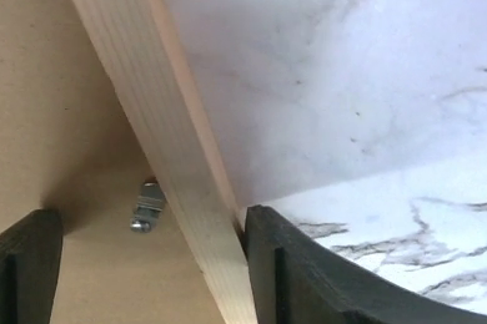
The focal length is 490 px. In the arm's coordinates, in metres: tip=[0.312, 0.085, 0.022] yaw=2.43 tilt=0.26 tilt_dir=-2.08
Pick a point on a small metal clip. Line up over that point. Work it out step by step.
Small metal clip: at (151, 201)
Going straight down, the gripper lands at: (154, 209)
Error right in the image: about 0.000 m
Error up in the image: about 0.004 m
Image right, in the arm's axes = (cos(yaw), sin(yaw)) = (cos(2.43), sin(2.43)) = (-0.757, 0.653)
Image up, in the arm's axes = (-sin(yaw), cos(yaw)) = (-0.653, -0.757)
Move = error right * image right + error up * image up = 0.000 * (-0.757, 0.653) + 0.004 * (-0.653, -0.757) = (-0.003, -0.003) m
Target = tip + move = (0.312, 0.085) + (-0.003, -0.003) = (0.309, 0.082) m
Distance to move = sqrt((-0.003)^2 + (-0.003)^2) = 0.004 m
Lined up before the move (within 0.02 m)? 0.004 < 0.02, so yes
